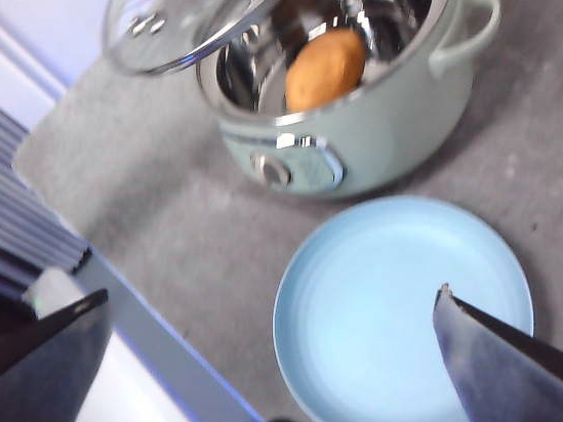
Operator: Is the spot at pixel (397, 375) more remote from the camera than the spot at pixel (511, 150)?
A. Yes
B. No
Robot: B. No
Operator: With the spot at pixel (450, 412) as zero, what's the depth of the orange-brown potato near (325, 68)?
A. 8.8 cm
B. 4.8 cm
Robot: A. 8.8 cm
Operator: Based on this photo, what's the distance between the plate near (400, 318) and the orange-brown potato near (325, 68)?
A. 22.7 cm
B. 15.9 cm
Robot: A. 22.7 cm
